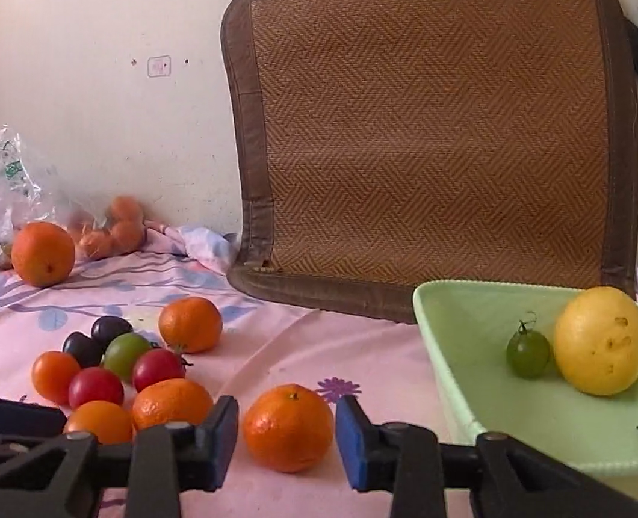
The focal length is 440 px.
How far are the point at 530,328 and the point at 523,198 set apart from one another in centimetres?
14.6

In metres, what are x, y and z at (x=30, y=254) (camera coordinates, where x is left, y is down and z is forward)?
(0.266, -0.009, 0.356)

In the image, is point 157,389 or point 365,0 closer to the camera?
point 157,389

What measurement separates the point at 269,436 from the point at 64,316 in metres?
0.235

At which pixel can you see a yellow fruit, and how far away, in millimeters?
(601, 340), 216 millimeters

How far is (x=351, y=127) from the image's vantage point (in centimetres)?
40.7

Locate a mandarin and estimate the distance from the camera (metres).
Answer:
[289, 427], 0.175 metres

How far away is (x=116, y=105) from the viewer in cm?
49.9

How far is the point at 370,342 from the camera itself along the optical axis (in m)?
0.302

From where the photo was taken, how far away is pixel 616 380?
0.696 feet

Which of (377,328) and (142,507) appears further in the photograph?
(377,328)

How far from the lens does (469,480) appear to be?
86mm

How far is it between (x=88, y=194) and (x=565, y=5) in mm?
602

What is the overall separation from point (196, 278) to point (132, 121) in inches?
9.17

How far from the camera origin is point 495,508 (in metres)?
0.064

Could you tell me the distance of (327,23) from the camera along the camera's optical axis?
38.0 centimetres

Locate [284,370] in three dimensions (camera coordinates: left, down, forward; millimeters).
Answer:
(20, 66, 261)

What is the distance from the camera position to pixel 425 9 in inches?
13.62

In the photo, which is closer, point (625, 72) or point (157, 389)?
point (157, 389)
